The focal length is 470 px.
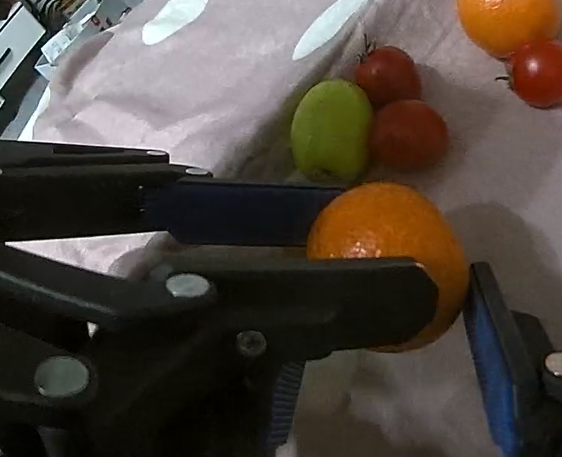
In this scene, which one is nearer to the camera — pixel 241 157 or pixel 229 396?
pixel 229 396

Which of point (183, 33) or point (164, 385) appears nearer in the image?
point (164, 385)

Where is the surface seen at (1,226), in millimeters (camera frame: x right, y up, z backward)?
(-78, -3, -112)

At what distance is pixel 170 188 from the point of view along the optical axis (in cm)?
12.6

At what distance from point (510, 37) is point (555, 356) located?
144mm

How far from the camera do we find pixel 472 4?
17.0 centimetres

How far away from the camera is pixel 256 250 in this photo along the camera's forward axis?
0.530 feet

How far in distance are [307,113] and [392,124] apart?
3.5cm

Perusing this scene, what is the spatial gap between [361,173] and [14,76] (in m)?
2.166

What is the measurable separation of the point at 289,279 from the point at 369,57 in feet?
0.470

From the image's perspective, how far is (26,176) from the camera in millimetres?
113

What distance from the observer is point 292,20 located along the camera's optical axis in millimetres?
280

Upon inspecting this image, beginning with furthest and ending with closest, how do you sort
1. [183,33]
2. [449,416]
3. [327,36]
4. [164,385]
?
1. [183,33]
2. [327,36]
3. [449,416]
4. [164,385]

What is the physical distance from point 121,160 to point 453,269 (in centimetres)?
10.6

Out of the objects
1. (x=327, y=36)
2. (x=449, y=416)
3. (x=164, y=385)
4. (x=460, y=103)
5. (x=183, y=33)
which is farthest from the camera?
(x=183, y=33)

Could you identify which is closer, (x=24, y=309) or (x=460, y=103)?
(x=24, y=309)

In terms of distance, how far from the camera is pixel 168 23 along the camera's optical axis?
36.9cm

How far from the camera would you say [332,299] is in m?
0.084

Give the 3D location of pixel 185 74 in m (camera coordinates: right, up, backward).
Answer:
(-0.071, 0.104, -0.313)

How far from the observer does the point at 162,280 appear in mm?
74

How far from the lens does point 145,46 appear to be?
37.1 centimetres

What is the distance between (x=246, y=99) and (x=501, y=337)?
20.5 centimetres

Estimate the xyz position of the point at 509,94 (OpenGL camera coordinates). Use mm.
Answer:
(97, 57, -176)
